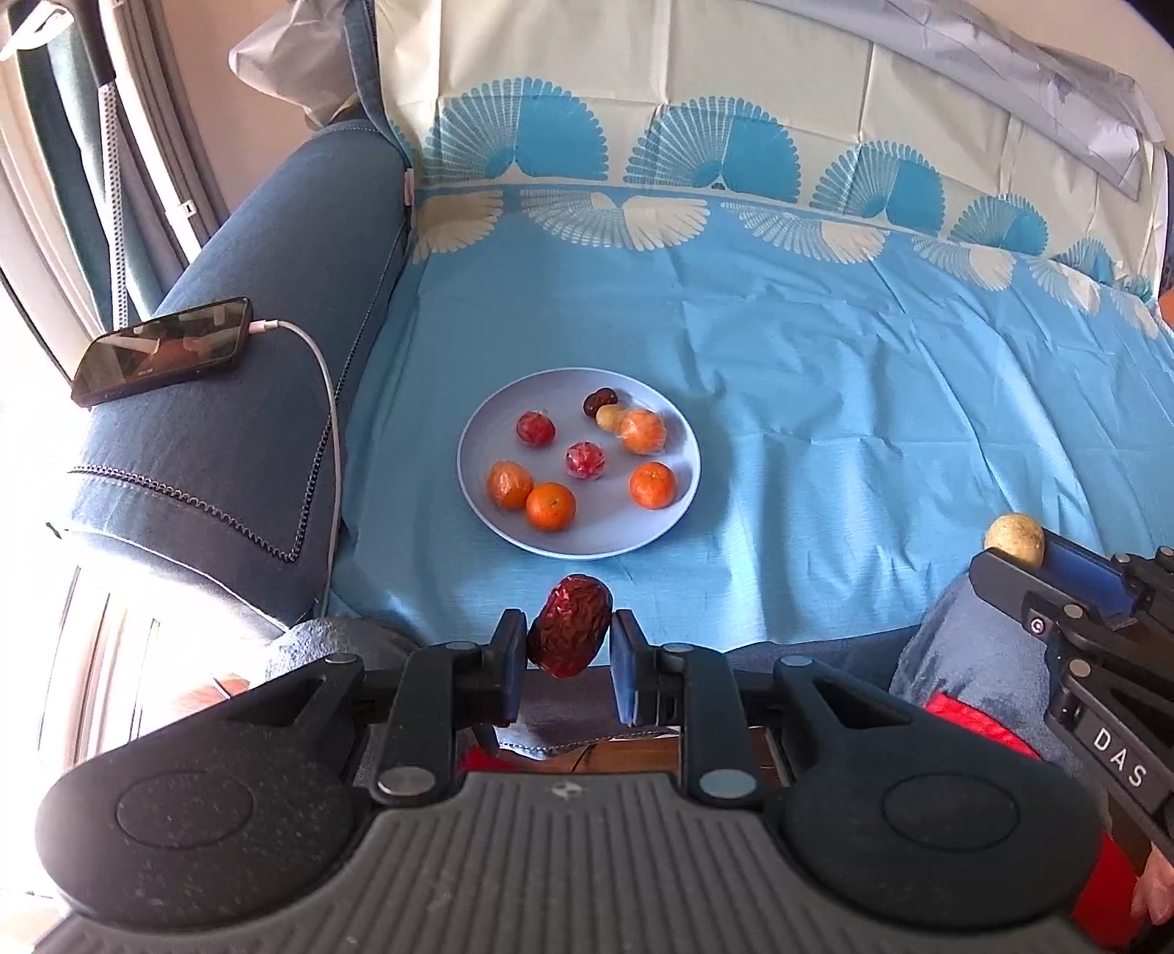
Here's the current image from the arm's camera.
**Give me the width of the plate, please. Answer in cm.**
19.9

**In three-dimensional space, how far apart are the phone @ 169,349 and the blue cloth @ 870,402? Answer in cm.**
64.1

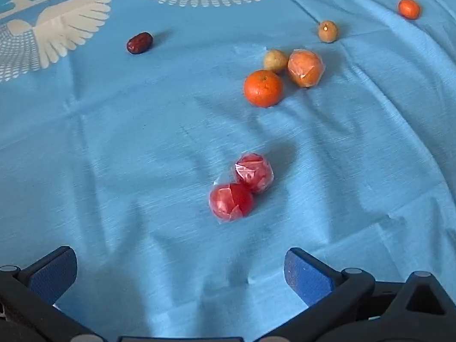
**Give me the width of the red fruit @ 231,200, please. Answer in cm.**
3.4

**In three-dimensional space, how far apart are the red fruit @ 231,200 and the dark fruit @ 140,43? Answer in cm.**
22.0

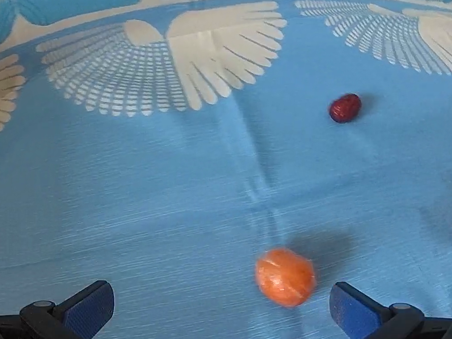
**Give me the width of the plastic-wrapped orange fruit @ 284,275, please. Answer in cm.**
4.0

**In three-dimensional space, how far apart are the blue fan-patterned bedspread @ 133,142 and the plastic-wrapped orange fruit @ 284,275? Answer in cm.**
16.3

